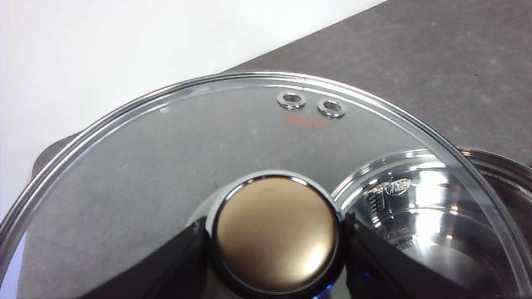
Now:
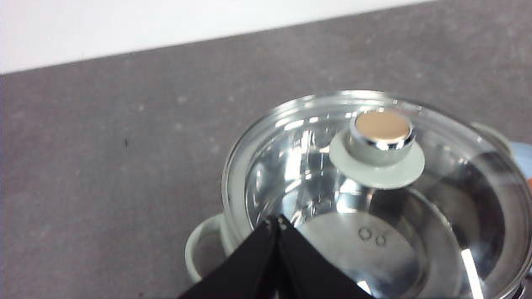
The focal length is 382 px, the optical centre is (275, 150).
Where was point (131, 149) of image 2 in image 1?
hidden
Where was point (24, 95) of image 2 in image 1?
hidden
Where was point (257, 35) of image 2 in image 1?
[314, 39]
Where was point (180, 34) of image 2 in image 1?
[241, 54]
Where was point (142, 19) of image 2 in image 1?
[205, 51]
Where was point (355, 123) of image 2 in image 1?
hidden
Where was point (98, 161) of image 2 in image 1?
hidden
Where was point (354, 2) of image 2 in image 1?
out of view
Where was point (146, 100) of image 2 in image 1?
hidden
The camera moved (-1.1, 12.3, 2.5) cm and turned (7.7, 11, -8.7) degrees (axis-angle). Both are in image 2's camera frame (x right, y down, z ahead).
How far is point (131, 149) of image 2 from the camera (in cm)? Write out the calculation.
Same point in image 1: hidden, so can't triangulate
Depth ≈ 55.3 cm
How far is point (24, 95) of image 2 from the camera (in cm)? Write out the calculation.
Same point in image 1: hidden, so can't triangulate
Depth ≈ 66.1 cm
